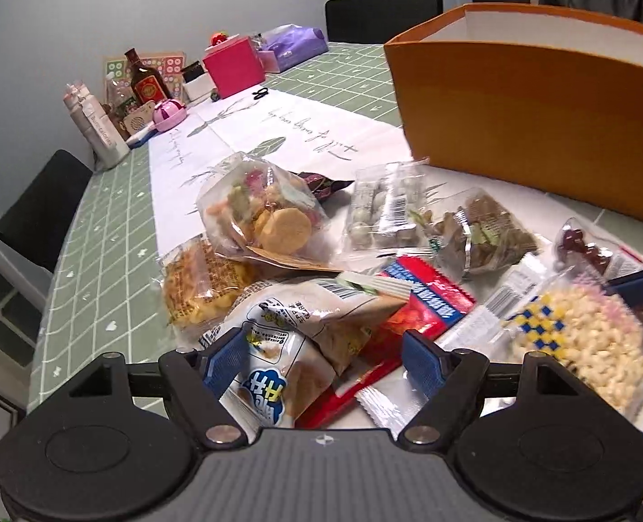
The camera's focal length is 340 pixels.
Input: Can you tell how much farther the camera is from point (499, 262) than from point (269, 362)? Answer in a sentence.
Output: Point (499, 262) is farther by 4.0cm.
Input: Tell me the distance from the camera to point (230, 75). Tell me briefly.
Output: Roughly 68.2cm from the viewpoint.
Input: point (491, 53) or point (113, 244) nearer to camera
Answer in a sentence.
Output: It's point (491, 53).
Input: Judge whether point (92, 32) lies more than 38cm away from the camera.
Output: Yes
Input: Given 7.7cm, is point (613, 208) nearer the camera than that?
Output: No
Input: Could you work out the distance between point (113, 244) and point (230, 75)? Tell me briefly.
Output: Around 50.1cm, point to point.
